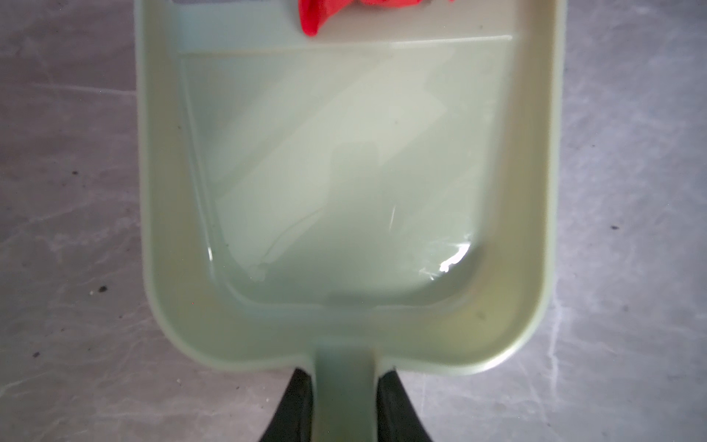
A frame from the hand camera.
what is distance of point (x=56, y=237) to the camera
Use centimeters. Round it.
11 cm.
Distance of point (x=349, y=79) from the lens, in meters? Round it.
0.09 m.
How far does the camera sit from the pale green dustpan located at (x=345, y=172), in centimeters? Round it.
9 cm.
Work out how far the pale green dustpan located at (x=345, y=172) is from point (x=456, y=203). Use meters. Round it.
0.04 m.
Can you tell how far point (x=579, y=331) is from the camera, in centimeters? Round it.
10 cm.
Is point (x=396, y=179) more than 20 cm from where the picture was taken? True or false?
False.
